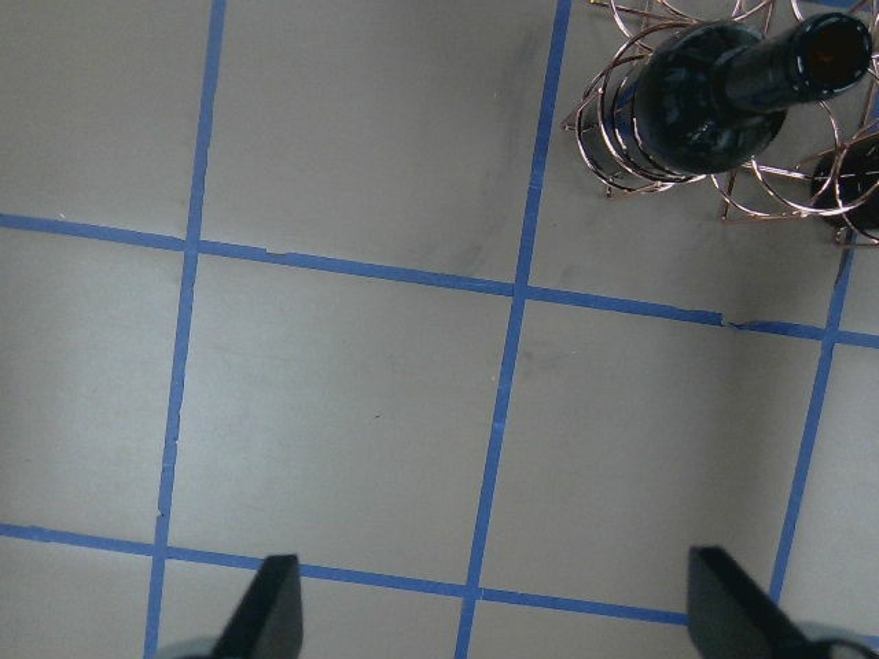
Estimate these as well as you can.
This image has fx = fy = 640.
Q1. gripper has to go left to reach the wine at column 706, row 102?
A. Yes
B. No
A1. B

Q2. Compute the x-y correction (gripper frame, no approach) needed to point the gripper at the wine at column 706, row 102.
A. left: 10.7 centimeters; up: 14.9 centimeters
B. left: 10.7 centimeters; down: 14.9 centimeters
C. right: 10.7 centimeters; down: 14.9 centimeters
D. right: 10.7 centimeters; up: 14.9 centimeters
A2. D

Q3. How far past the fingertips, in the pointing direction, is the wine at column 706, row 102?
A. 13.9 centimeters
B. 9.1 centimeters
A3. A

